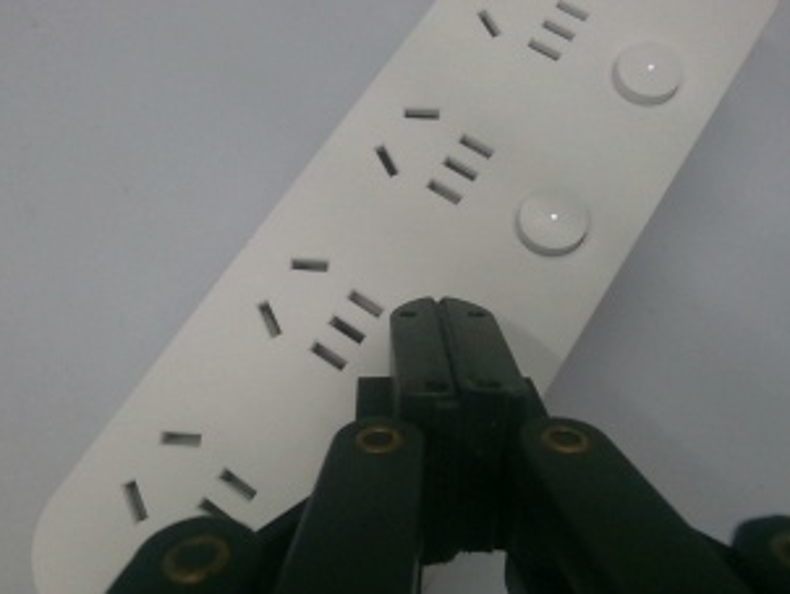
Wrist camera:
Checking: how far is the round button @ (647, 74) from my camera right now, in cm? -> Roughly 11.9 centimeters from the viewpoint.
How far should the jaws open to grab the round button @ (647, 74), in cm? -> About 1.4 centimeters.
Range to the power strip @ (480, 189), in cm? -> About 11.6 centimeters from the camera.
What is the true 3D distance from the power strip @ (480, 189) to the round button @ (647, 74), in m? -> About 0.044 meters, straight-line.
